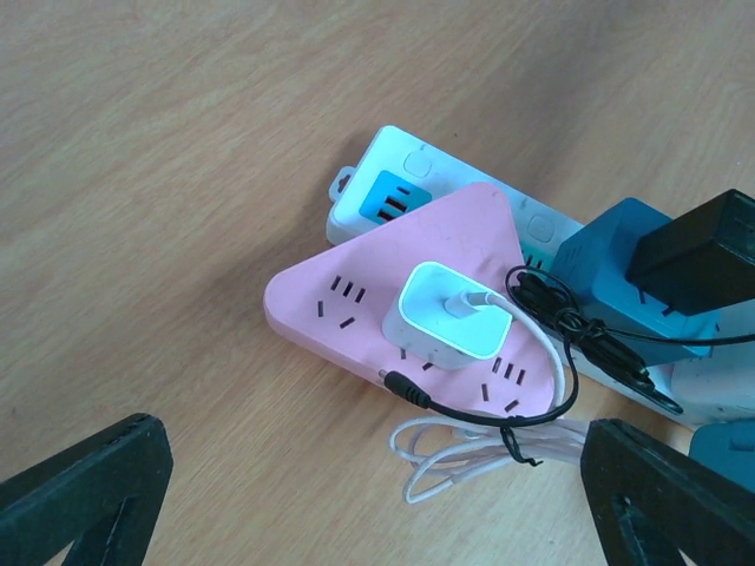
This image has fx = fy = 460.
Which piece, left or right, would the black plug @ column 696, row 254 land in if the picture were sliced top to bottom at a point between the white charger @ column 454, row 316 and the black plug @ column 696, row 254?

Right.

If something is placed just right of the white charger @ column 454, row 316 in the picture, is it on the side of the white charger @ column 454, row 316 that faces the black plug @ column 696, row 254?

Yes.

